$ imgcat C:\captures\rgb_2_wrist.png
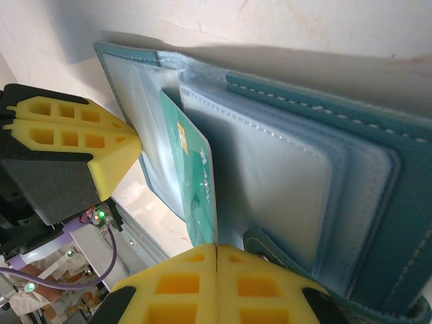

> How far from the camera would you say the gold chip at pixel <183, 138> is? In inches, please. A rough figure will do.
4 inches.
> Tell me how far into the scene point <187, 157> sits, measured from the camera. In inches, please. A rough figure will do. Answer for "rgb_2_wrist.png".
4 inches.
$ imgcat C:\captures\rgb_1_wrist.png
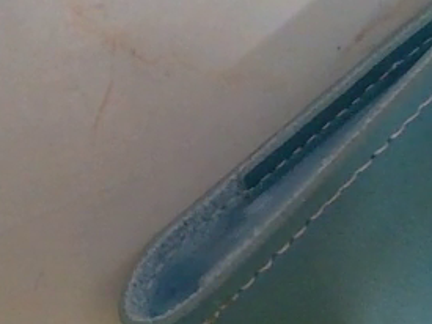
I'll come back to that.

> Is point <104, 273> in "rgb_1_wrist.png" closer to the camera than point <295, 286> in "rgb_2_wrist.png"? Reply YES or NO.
NO.
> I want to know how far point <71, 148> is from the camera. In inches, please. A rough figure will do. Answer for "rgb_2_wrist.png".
5 inches.
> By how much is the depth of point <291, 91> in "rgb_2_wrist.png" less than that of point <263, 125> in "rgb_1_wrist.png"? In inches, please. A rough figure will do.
1 inch.
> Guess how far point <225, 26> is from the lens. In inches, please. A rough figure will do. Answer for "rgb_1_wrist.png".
3 inches.
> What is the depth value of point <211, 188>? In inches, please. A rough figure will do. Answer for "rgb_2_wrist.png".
3 inches.
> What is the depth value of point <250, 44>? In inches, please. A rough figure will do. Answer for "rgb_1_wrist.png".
3 inches.
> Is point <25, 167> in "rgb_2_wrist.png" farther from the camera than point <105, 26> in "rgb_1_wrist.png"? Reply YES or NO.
YES.
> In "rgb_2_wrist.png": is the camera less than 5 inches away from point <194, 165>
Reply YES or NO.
YES.
